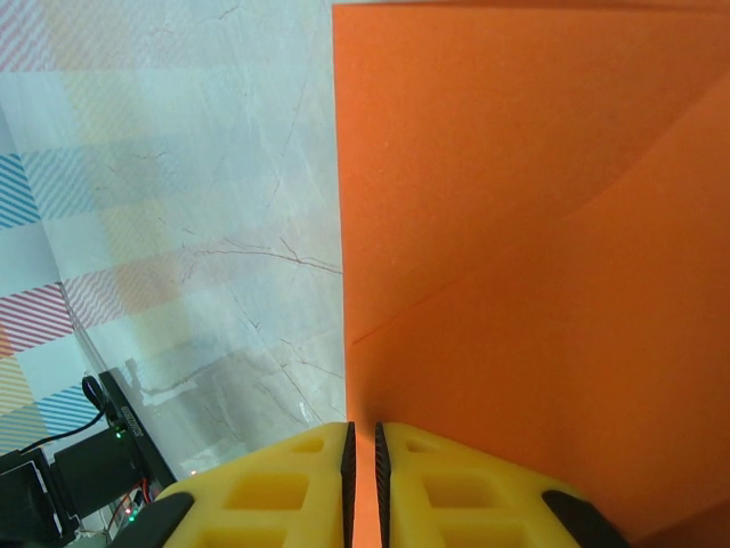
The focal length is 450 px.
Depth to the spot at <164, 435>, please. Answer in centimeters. The spot at <164, 435> sits about 32.2 cm away.
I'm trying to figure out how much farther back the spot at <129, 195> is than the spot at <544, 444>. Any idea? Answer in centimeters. Close to 13.0 cm.
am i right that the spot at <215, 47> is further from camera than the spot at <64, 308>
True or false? False.
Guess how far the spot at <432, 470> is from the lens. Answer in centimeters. 6.9 cm from the camera.
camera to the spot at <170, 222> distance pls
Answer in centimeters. About 16.3 cm from the camera.
